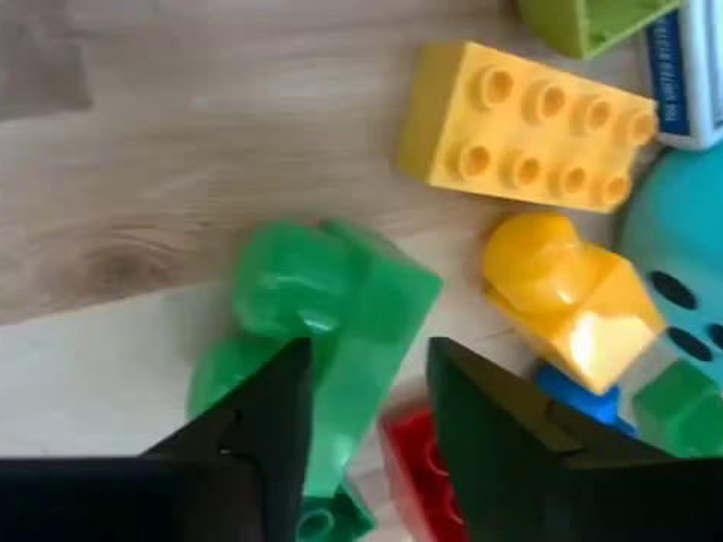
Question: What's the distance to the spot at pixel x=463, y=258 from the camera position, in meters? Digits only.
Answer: 0.154

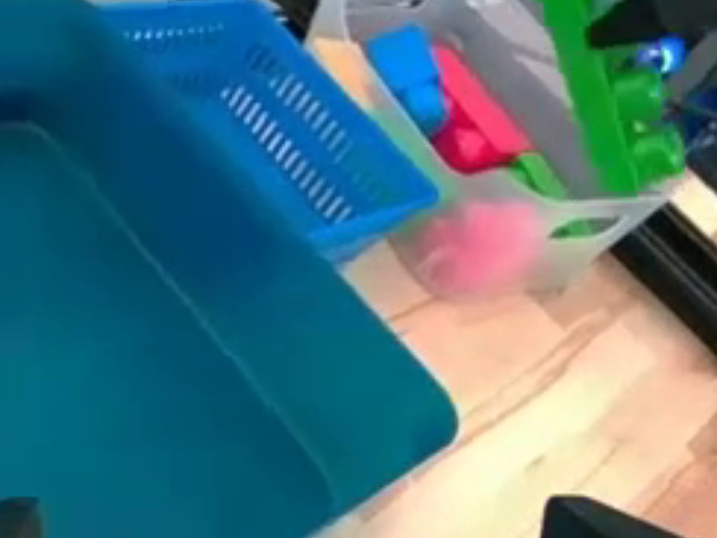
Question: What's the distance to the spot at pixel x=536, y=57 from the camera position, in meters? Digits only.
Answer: 0.613

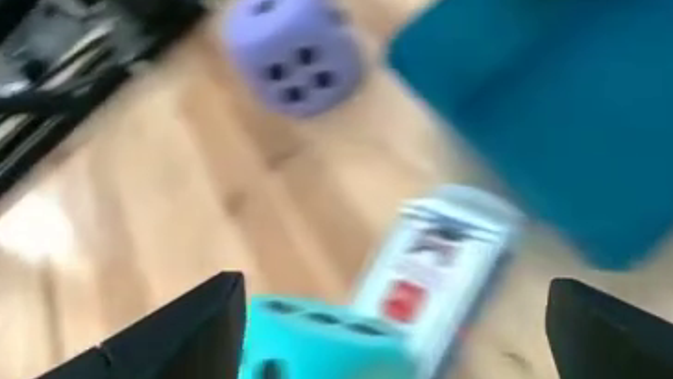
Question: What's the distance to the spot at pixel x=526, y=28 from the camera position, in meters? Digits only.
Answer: 0.397

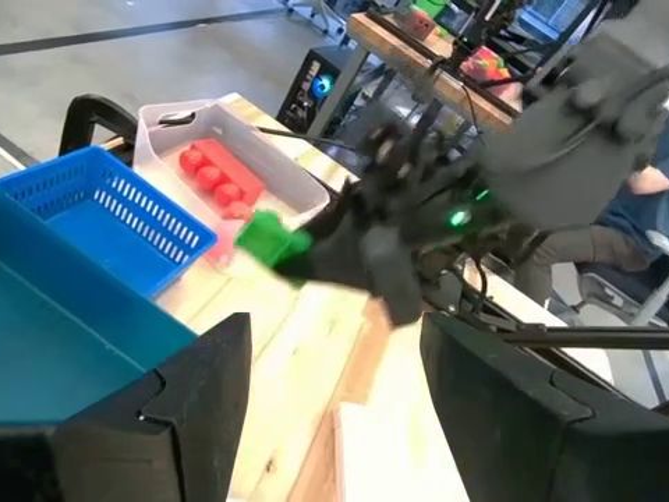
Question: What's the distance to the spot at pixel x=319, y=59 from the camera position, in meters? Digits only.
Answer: 2.367

